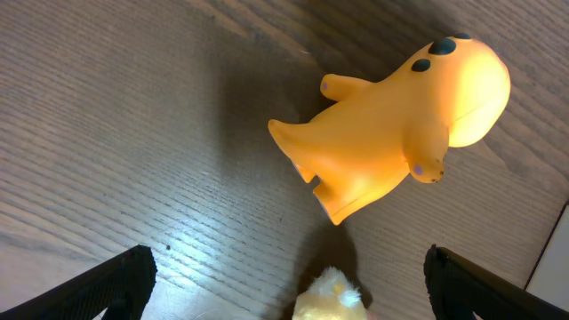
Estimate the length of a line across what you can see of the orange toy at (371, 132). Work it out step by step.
True size ~ 13.1 cm
Edge pixels: (295, 165), (508, 74)
Size in pixels = sqrt((508 - 295)**2 + (165 - 74)**2) = 232 px
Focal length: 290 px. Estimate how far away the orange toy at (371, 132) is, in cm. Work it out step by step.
Depth = focal length * true size / size in pixels = 290 * 13.1 / 232 = 16.4 cm
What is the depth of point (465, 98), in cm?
15.3
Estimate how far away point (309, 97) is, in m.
0.206
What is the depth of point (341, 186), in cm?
15.5
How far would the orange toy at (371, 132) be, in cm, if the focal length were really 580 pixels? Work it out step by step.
Depth = focal length * true size / size in pixels = 580 * 13.1 / 232 = 32.8 cm
